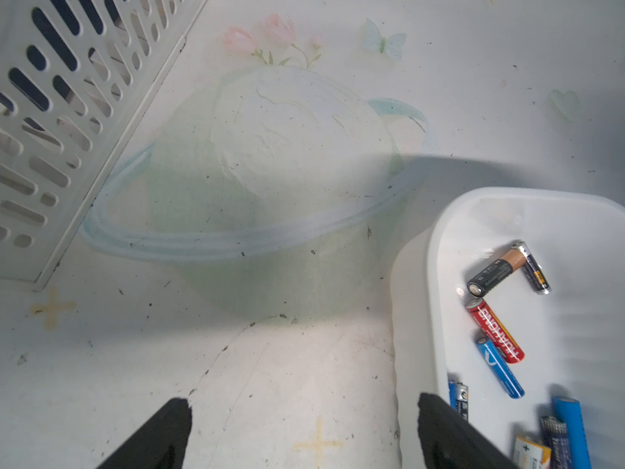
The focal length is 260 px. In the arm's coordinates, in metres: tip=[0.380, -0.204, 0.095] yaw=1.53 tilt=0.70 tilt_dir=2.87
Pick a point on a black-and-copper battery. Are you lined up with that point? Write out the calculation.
Black-and-copper battery: pixel (494, 271)
Spot straight below the gripper: (280, 354)
Gap right in the picture: about 0.159 m
Gap up in the picture: about 0.053 m
Picture right, in the arm's axes = (cos(yaw), sin(yaw)) = (cos(1.53), sin(1.53)) = (0.041, 0.999)
Picture up, in the arm's axes = (-sin(yaw), cos(yaw)) = (-0.999, 0.041)
Move = gap right * picture right + gap up * picture up = 0.159 * (0.041, 0.999) + 0.053 * (-0.999, 0.041) = (-0.046, 0.161) m
Goal = tip + move = (0.380, -0.204) + (-0.046, 0.161) = (0.334, -0.043) m
Length of the move = sqrt((-0.046)^2 + 0.161^2) = 0.167 m
Lined up (within 0.02 m)? 0.167 >= 0.02, so no
